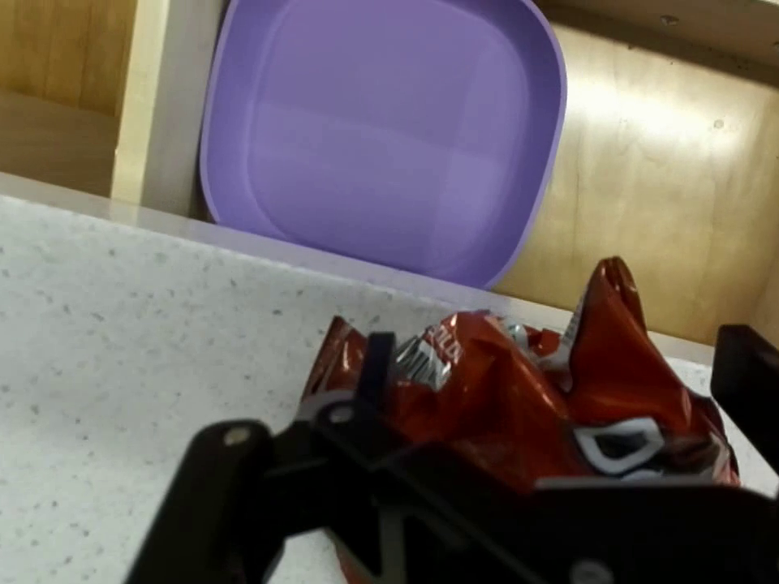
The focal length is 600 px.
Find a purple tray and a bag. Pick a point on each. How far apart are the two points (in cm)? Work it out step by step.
Purple tray: pixel (398, 122), depth ~ 33.9 cm
Bag: pixel (488, 388), depth ~ 15.9 cm
Gap in the image plane ~ 12.8 cm
Depth gap = 33.9 - 15.9 = 18.0 cm
Distance = sqrt(gap in the image plane**2 + depth gap**2) = sqrt(12.8**2 + 18.0**2) = 22.1 cm
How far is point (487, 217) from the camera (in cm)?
34.6
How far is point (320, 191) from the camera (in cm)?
34.5
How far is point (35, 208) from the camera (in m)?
0.196
